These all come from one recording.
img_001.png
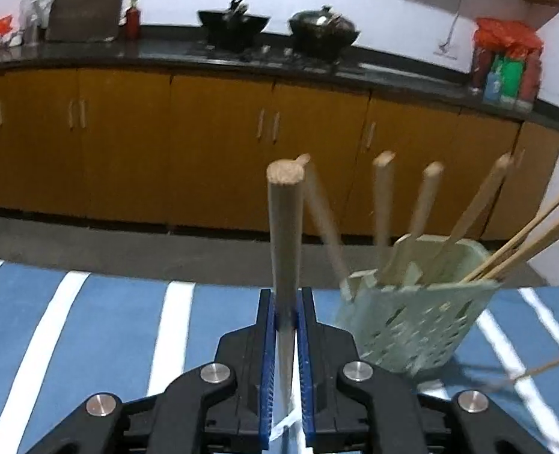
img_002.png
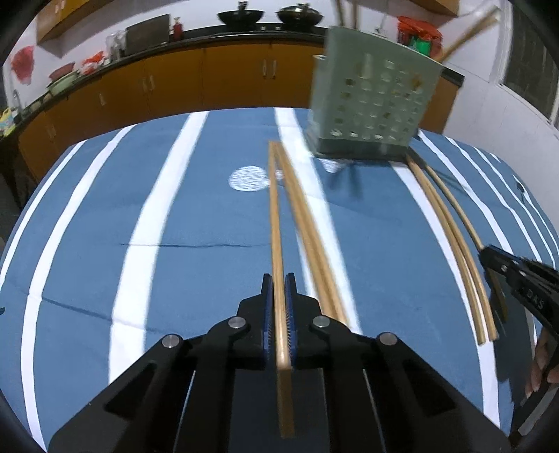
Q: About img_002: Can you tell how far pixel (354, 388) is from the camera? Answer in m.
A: Approximately 0.04 m.
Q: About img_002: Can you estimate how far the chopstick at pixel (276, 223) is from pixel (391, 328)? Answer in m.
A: Approximately 0.11 m.
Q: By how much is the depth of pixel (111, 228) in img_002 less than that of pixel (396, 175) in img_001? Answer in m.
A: 1.39 m.
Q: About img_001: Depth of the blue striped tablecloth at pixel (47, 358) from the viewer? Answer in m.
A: Approximately 0.29 m.
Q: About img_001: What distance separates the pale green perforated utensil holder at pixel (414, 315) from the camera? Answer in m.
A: Approximately 0.28 m.
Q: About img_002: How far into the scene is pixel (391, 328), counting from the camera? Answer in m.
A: Approximately 0.11 m.
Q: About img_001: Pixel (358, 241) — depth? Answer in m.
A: Approximately 1.73 m.
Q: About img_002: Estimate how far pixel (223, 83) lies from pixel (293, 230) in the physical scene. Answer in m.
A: Approximately 1.30 m.
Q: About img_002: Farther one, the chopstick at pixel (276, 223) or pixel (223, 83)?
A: Pixel (223, 83).
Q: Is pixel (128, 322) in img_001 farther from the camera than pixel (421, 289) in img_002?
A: Yes.
